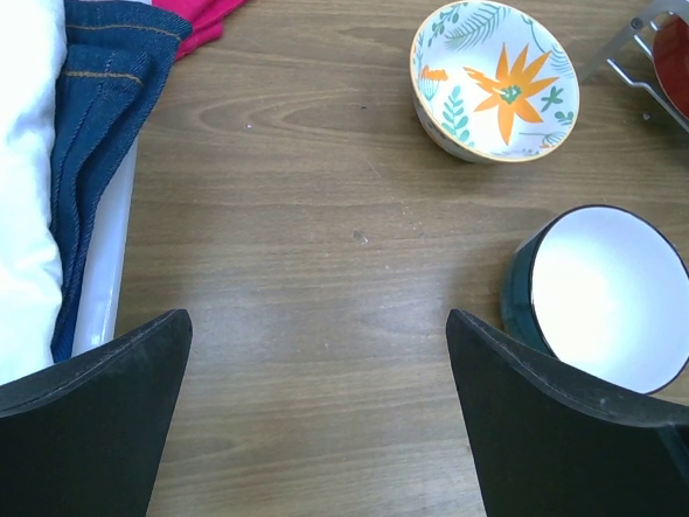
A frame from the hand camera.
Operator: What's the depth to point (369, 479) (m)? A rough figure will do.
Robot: 0.27
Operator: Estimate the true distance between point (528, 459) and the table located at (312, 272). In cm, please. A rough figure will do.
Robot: 22
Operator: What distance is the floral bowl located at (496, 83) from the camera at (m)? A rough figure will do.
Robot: 0.35
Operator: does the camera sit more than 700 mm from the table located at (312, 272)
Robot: No.
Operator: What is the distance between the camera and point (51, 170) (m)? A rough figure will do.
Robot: 0.17
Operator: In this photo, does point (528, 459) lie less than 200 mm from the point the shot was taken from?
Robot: Yes.
